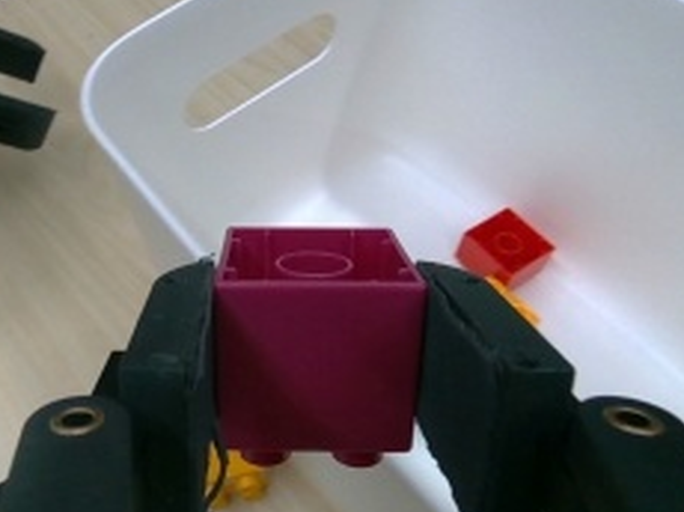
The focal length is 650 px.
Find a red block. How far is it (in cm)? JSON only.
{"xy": [504, 242], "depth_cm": 31.2}
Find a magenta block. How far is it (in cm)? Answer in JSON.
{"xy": [313, 346], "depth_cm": 9.4}
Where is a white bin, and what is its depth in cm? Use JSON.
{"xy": [141, 138], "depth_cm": 25.4}
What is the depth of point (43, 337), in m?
0.333
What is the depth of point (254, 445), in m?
0.101
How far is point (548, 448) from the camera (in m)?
0.073
